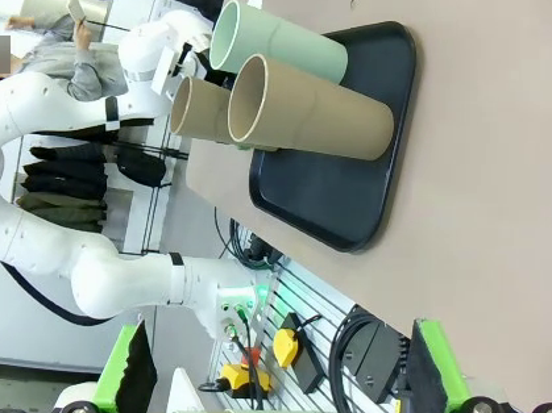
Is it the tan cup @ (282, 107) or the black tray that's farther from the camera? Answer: the black tray
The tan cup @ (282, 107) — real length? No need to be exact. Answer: 0.17 meters
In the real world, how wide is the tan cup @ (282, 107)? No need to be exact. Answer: 0.07 meters
